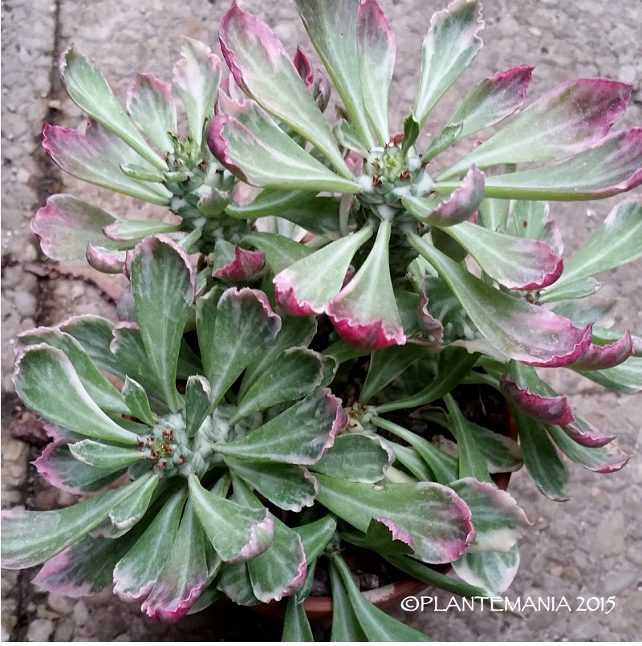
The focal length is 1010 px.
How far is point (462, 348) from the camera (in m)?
0.333
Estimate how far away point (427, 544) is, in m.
0.303
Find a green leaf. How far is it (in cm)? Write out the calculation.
Location: (552, 125)
Opposite edges: (436, 178), (629, 90)
Apparent span = sqrt((629 - 436)^2 + (178 - 90)^2) = 212 px
Real span ≈ 6.3 cm
Depth = focal length * real span / apparent span = 1010 * 6.3 / 212 = 30.0 cm
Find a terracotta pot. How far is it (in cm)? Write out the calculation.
Location: (385, 591)
Opposite edges: (282, 618), (515, 440)
Apparent span = sqrt((515 - 282)^2 + (618 - 440)^2) = 293 px
Real span ≈ 10.4 cm
Depth = focal length * real span / apparent span = 1010 * 10.4 / 293 = 35.8 cm
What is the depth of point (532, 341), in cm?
29.2
